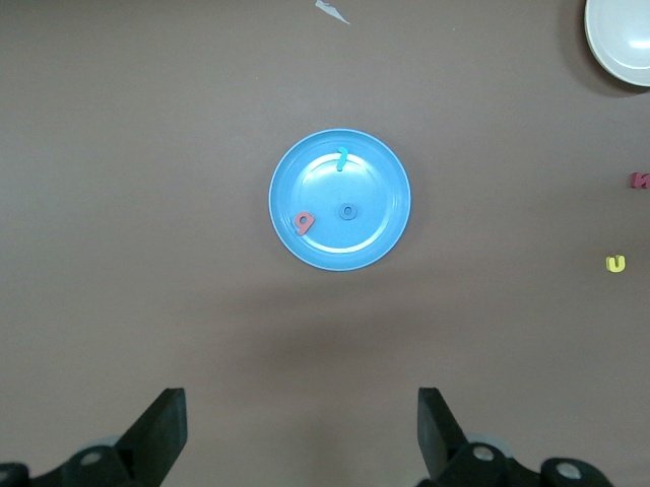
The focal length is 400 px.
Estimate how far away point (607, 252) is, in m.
0.586
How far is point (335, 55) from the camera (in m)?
0.543
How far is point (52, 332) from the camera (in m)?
0.600
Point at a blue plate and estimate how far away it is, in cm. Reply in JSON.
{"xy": [339, 193], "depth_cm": 56.6}
